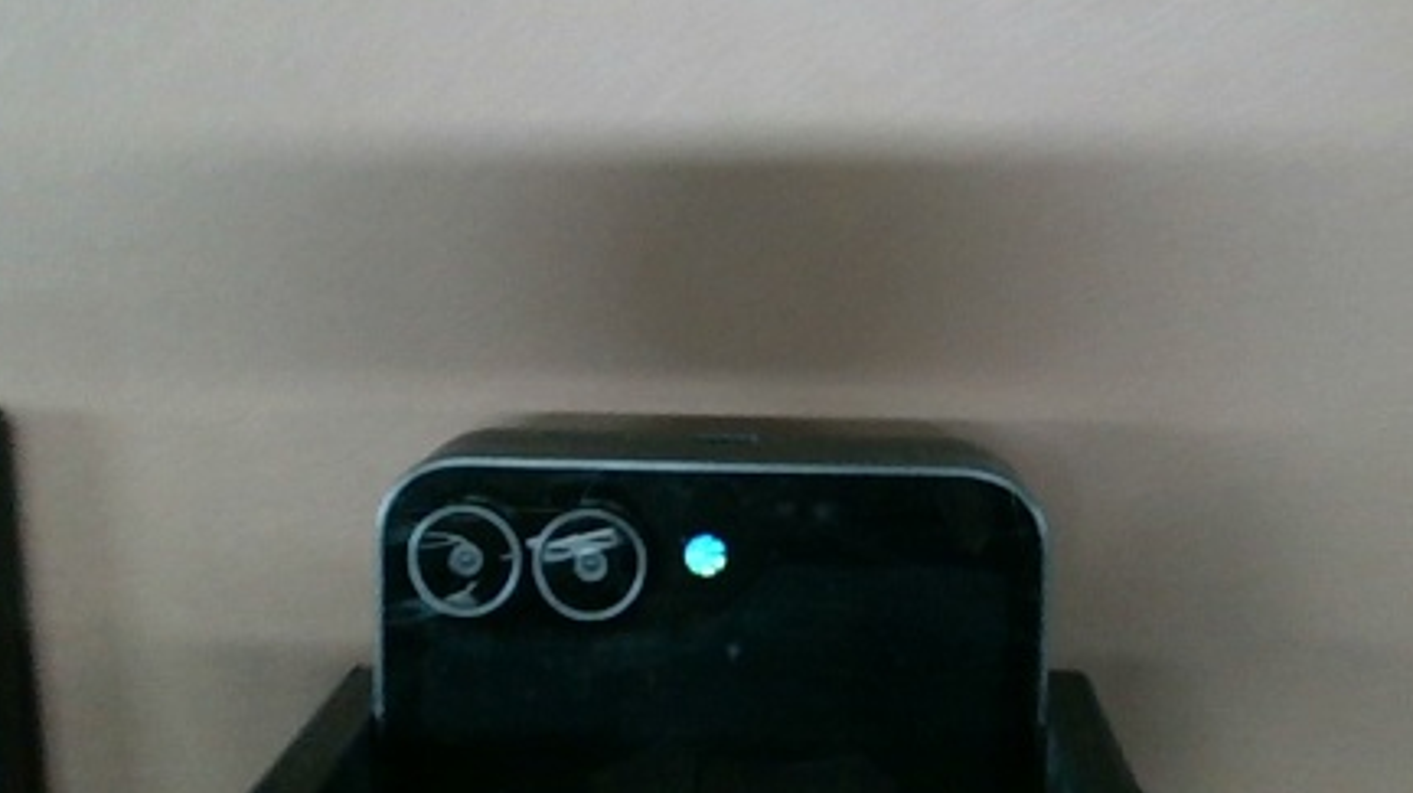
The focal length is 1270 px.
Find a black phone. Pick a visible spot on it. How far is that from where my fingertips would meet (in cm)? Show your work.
Where the fingertips would meet: at (717, 717), depth ≈ 16.4 cm
Black phone: at (709, 706), depth ≈ 13.2 cm
Forward = object depth − fingertip depth = 13.2 − 16.4 = -3.2 cm
Right of the fingertips ≈ 0.1 cm
Down from the fingertips ≈ -1.3 cm
Straight-line distance = √(forward² + right² + down²) = √((-3.2)² + 0.1² + (-1.3)²) = 3.5 cm
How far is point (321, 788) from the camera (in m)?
0.127
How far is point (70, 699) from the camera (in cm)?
17.1
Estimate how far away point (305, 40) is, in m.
0.157
